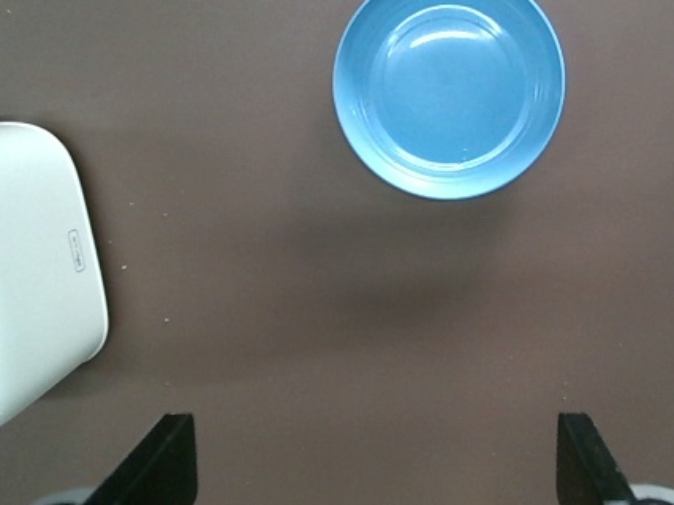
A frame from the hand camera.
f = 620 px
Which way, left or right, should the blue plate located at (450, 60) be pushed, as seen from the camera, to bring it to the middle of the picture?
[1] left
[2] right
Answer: 1
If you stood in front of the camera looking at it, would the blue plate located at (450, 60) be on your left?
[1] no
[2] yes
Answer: 2
